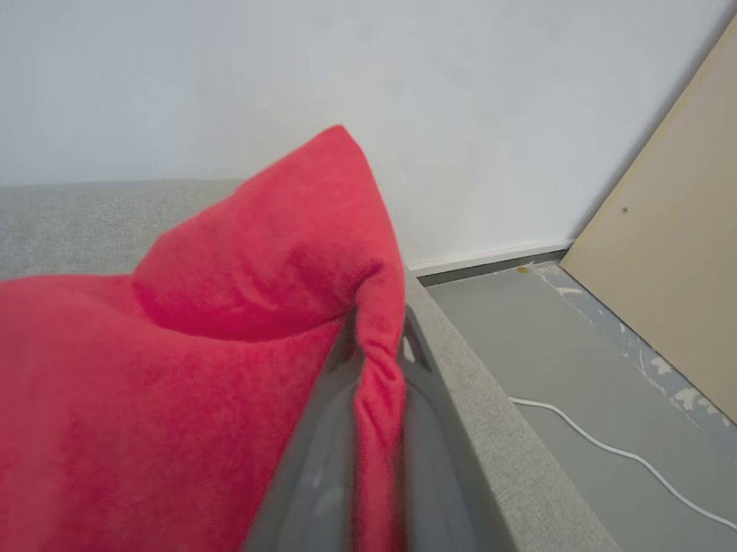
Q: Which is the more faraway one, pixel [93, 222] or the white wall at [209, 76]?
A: The white wall at [209, 76].
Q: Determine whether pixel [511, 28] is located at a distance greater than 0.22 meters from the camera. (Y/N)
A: Y.
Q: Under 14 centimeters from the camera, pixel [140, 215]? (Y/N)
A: N.
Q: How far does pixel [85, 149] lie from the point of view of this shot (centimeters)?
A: 36.3 centimeters.
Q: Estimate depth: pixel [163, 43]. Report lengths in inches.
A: 13.5 inches.
